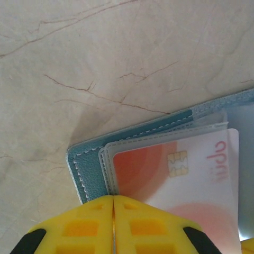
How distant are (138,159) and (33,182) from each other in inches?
1.72

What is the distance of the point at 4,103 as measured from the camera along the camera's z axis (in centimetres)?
6.9

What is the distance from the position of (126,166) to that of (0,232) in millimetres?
58

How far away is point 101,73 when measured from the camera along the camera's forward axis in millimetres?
79

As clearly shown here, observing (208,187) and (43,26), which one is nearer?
(43,26)

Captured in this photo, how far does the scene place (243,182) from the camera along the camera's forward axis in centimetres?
11.3

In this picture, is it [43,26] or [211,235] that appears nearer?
[43,26]

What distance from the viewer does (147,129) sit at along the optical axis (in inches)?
3.58

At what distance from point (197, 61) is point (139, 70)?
2.8 centimetres

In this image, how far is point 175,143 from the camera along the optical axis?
0.090 metres

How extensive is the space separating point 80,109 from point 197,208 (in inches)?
2.85

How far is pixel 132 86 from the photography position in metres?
0.085

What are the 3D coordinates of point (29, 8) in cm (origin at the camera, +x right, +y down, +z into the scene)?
(-3.1, -3.8, 6.4)

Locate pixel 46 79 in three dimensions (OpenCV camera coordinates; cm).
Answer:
(-2.9, -1.7, 7.2)

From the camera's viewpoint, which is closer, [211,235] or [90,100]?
[90,100]

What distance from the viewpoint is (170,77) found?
3.59 inches

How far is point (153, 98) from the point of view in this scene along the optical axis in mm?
91
